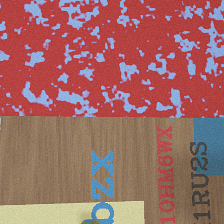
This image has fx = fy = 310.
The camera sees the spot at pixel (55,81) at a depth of 23cm.
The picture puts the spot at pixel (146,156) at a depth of 23cm.
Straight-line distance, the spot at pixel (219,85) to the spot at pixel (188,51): 4cm.
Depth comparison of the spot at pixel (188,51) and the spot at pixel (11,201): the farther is the spot at pixel (188,51).
